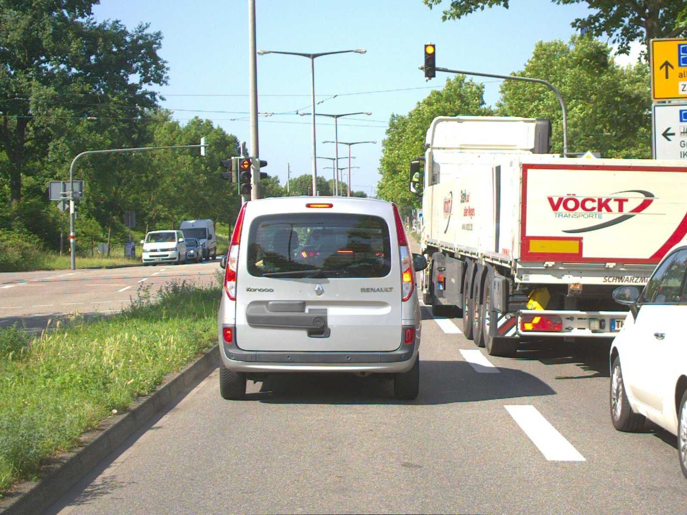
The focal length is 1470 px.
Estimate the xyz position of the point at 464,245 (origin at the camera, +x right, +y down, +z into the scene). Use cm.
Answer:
(181, -18, 2193)

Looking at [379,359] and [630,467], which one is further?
[379,359]

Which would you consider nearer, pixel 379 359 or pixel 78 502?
pixel 78 502

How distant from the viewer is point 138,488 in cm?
859

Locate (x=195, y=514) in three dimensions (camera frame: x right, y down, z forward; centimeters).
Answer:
(-78, 135, 779)

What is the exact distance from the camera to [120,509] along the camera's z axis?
798cm

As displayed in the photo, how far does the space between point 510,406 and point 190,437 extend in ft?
10.3

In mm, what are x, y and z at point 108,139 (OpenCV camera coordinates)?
(-12734, -6372, 79891)

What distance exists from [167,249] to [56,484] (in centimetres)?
6912

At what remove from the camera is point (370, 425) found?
11.3 m

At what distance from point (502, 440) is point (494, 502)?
92.1 inches

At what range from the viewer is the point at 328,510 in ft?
26.4

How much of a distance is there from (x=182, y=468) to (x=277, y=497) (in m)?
1.10

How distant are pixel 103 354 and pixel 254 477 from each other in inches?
214

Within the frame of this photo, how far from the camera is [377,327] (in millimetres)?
12266

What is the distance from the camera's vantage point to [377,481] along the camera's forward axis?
348 inches

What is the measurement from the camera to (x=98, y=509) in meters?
7.97

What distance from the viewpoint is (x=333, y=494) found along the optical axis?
27.7 ft

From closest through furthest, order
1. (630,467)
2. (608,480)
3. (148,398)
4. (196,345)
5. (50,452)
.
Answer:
(50,452), (608,480), (630,467), (148,398), (196,345)

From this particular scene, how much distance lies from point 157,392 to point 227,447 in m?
1.87

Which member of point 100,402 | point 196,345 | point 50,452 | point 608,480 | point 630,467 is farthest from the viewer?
point 196,345

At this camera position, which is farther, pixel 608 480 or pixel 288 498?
pixel 608 480

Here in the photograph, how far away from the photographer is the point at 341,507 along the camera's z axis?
803 centimetres
